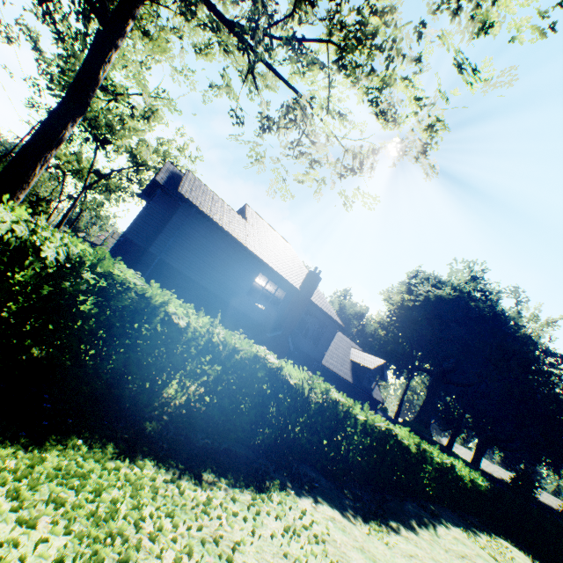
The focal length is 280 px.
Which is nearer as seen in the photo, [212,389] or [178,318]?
[178,318]

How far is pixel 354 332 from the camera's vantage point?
71.9 meters

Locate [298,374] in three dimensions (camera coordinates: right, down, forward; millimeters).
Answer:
(582, 3147, 9547)

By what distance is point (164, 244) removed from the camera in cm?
1509

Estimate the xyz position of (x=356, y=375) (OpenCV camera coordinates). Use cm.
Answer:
(714, 890, 2673)

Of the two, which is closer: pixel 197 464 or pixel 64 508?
pixel 64 508

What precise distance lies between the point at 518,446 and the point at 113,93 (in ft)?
246

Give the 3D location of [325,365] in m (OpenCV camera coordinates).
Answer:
(3.49, 6.74, 22.59)

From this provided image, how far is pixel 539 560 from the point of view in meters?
15.7

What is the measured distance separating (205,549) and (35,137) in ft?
25.9

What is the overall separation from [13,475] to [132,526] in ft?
4.59

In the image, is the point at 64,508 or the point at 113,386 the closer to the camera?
the point at 64,508

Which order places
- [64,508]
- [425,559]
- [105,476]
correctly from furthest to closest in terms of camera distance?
[425,559] → [105,476] → [64,508]

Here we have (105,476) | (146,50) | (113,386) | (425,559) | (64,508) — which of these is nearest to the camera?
(64,508)

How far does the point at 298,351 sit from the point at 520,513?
1881 cm

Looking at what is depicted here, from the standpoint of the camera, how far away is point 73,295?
5180 millimetres

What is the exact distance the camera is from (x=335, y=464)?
9.91m

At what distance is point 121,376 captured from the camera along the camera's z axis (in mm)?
5840

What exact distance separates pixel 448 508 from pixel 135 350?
728 inches

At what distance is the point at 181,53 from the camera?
27.9 feet

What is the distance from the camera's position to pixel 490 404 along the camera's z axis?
50031 mm

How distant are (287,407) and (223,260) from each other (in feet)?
35.0

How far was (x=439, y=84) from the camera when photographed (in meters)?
8.05
